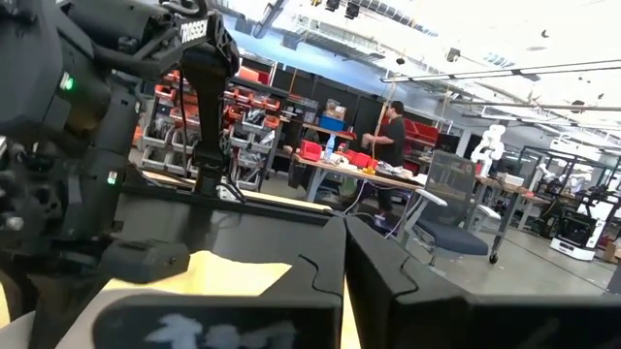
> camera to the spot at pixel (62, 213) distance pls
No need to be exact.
I'd estimate 20 centimeters.
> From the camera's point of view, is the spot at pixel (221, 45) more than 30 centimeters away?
yes
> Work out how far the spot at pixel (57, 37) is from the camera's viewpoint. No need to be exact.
The spot at pixel (57, 37) sits about 16 centimeters away.
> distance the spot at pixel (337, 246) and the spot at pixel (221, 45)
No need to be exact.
Somewhere around 45 centimeters.
